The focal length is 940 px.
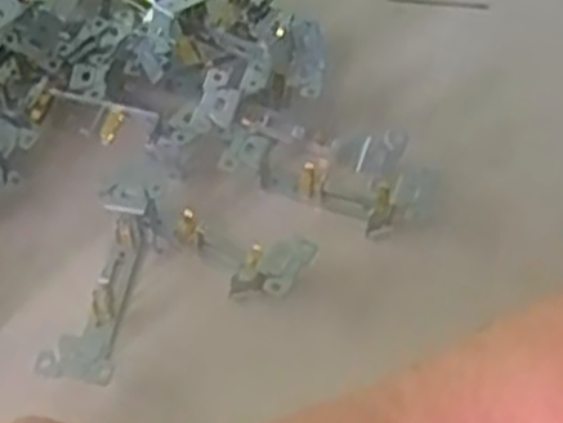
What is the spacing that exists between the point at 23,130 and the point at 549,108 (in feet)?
0.950

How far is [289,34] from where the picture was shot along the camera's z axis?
1.637 ft

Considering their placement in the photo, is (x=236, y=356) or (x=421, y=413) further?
(x=236, y=356)

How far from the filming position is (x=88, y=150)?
18.87 inches

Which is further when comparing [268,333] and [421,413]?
[268,333]

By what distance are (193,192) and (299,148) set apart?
0.197 ft

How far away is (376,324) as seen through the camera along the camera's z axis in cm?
43.8

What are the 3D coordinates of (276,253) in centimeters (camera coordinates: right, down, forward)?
(-0.2, 1.9, 43.4)

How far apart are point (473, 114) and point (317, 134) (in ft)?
0.337

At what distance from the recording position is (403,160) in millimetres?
471

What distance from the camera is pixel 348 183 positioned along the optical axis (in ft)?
1.584

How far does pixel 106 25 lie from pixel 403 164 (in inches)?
7.18

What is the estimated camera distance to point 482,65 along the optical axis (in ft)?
1.796

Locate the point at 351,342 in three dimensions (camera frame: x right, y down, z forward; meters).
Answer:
(0.032, 0.059, 0.430)

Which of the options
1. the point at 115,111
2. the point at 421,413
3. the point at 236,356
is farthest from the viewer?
the point at 115,111

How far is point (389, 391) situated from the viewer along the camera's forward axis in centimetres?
35.8

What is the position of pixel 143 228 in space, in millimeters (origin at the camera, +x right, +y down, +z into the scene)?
(-66, 8, 453)

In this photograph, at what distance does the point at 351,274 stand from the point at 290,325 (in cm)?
4.3

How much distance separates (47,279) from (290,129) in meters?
0.143

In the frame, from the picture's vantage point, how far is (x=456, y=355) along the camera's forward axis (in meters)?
0.362

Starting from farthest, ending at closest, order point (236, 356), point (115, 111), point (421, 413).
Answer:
point (115, 111) > point (236, 356) > point (421, 413)

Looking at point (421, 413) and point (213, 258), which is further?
point (213, 258)

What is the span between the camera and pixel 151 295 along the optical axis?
0.441 meters
